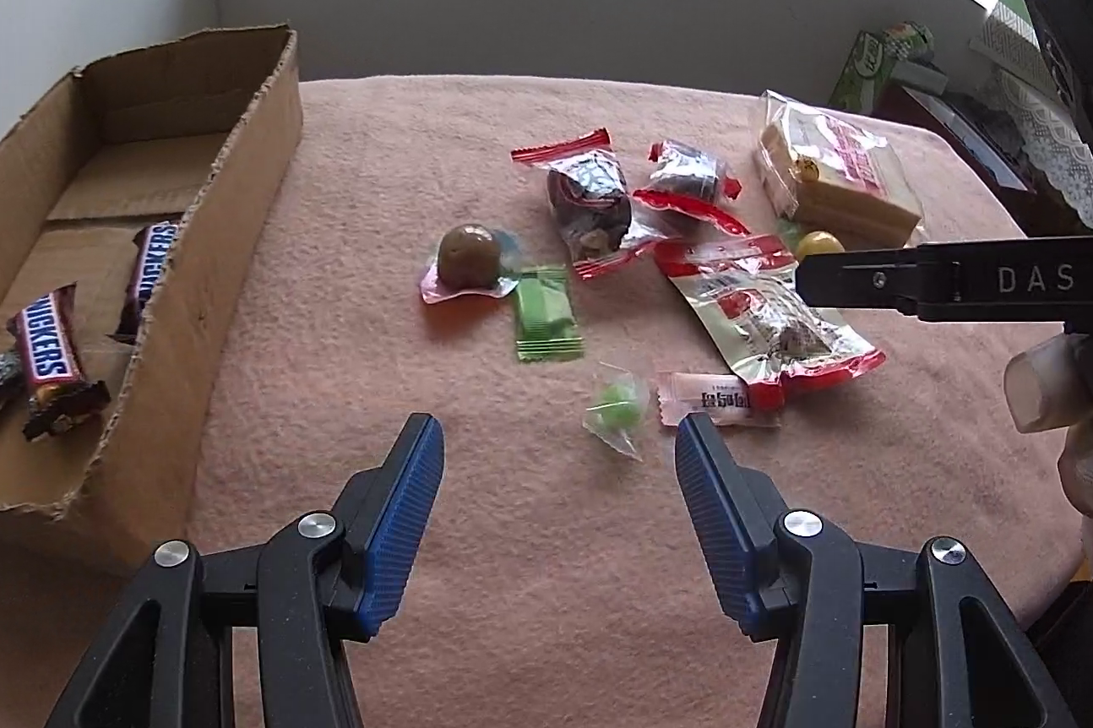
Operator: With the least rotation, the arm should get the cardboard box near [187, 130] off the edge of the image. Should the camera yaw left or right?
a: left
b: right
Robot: b
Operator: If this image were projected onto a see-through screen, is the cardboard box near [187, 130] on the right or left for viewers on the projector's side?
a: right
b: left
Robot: b
